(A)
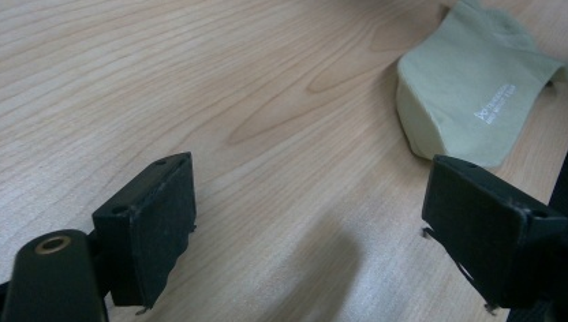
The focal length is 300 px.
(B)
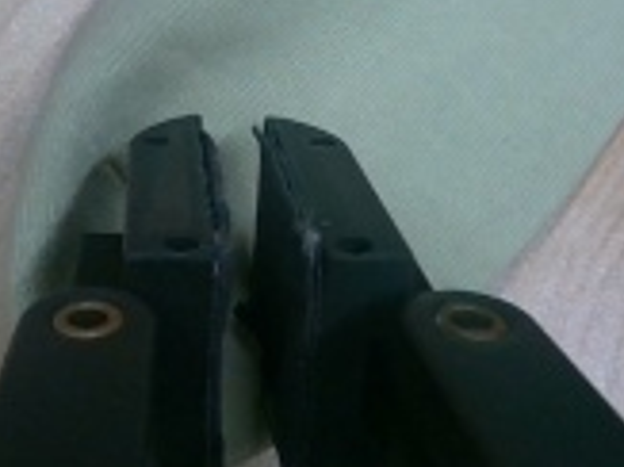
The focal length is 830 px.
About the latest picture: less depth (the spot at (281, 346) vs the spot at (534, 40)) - the spot at (281, 346)
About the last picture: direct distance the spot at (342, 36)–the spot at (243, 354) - 4 cm
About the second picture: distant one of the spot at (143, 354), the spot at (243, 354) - the spot at (243, 354)
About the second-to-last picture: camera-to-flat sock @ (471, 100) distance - 18 cm
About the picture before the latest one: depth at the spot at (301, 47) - 16 cm
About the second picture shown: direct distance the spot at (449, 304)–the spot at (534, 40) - 6 cm
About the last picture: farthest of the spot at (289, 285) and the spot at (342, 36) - the spot at (342, 36)
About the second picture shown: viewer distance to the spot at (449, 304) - 8 cm
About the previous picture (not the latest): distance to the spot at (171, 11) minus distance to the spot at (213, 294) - 5 cm
